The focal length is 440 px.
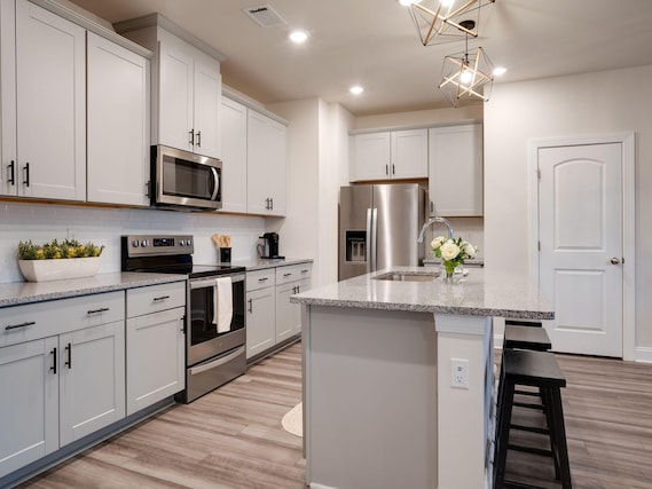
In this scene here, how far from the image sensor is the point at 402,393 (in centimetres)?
184

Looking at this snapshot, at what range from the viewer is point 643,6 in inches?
117

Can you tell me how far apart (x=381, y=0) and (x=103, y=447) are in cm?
316

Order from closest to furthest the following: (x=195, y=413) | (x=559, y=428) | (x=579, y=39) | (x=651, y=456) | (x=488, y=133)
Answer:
(x=559, y=428)
(x=651, y=456)
(x=195, y=413)
(x=579, y=39)
(x=488, y=133)

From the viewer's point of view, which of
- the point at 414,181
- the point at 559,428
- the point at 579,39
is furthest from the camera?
the point at 414,181

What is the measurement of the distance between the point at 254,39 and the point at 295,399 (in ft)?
9.00

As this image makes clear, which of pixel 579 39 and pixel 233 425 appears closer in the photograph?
pixel 233 425

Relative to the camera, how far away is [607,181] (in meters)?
4.13

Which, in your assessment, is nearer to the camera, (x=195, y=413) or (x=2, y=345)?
(x=2, y=345)

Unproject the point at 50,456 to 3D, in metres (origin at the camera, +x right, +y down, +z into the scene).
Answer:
(-1.38, 1.06, 2.19)

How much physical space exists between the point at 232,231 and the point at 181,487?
9.06ft

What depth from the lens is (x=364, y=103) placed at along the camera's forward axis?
518 centimetres

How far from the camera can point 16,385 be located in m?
1.94

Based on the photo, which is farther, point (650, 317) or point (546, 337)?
point (650, 317)

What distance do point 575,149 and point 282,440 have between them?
373cm

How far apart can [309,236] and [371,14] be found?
240 cm

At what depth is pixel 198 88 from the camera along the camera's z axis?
3.44 meters

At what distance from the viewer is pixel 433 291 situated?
2.08 metres

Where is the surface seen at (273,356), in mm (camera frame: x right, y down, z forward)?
(-500, 1064, 4160)

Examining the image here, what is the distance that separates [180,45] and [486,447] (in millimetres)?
3249

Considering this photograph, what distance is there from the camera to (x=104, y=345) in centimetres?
237

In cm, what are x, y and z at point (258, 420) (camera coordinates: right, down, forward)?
(-42, 109, 272)

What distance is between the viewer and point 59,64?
2.44 m
